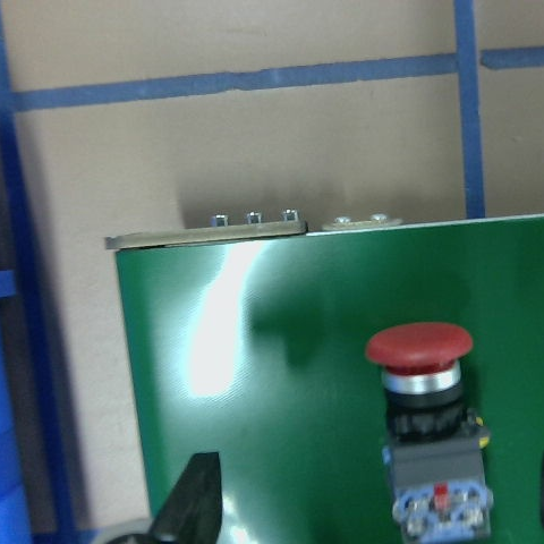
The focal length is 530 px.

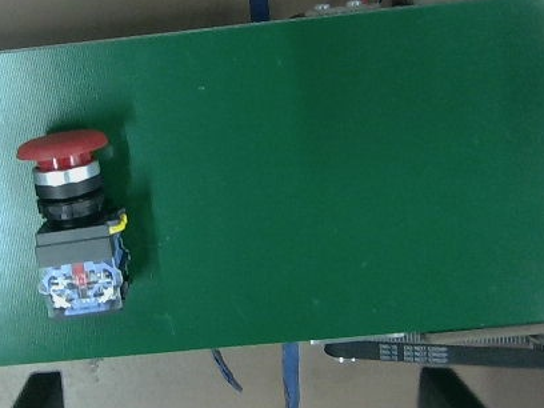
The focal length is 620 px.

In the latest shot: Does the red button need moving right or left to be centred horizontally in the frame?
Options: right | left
right
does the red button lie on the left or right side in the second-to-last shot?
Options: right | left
right
